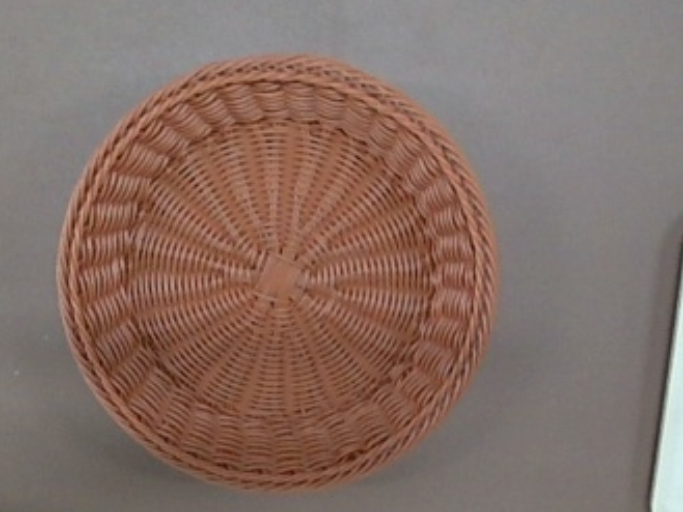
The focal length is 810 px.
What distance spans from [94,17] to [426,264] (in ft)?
0.939

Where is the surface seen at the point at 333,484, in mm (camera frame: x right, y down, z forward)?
(-6, 162, 554)

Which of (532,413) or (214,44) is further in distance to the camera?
(532,413)

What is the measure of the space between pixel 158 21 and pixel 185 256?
16.1cm

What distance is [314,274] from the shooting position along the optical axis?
58.0 centimetres

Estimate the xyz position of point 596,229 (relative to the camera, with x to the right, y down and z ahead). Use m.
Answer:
(0.187, -0.018, 0.607)

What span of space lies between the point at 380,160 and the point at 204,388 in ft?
0.680

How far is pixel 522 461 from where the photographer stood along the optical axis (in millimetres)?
622

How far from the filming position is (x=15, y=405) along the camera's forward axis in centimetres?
59.1

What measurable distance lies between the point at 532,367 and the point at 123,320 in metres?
0.307

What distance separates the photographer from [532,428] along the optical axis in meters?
0.619

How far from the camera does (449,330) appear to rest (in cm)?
56.8

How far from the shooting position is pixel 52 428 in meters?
0.595

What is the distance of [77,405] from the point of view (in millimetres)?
594

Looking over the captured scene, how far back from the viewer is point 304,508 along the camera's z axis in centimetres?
61.4

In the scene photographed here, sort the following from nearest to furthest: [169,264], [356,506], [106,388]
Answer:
[106,388]
[169,264]
[356,506]

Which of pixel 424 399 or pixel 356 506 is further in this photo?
pixel 356 506

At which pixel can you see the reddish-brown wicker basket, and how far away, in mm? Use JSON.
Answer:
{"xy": [279, 270], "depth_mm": 579}
